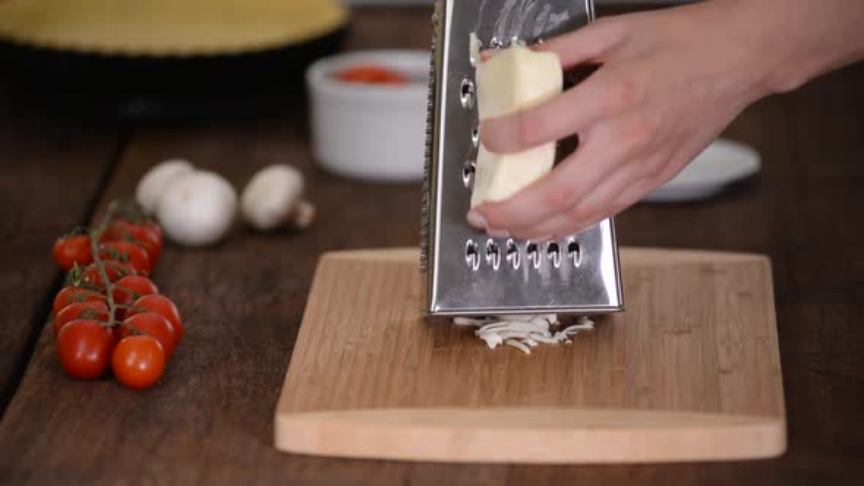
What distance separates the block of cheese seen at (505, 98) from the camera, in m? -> 0.99 m.
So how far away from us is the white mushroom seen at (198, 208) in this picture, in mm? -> 1240 mm.
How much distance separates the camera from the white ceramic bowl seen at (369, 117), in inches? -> 53 in.
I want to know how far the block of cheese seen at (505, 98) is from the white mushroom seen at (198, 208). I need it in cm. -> 31 cm.
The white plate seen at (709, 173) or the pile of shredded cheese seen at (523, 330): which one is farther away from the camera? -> The white plate.
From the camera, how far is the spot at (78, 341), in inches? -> 42 in.
